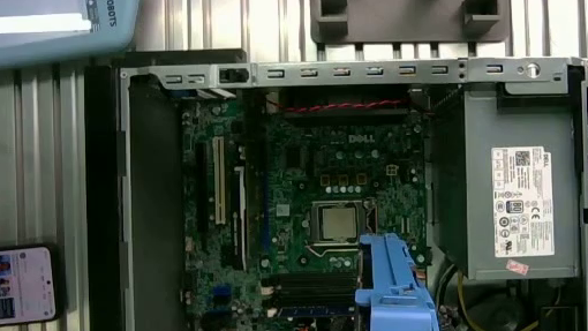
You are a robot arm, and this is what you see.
[request] What's your best estimate of how long the white sticker at (520, 170) is? Reply in plain English.
[reply] The length of the white sticker at (520, 170) is about 77 millimetres.
